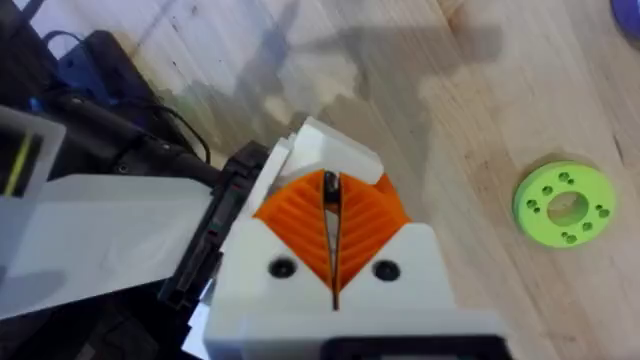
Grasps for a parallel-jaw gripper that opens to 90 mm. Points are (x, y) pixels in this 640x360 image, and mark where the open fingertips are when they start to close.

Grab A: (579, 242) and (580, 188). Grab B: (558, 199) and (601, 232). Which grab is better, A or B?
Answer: B

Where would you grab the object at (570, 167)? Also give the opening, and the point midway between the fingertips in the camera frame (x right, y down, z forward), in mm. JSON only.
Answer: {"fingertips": [[518, 237], [557, 201]], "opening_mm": 53, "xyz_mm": [222, 47, 381]}

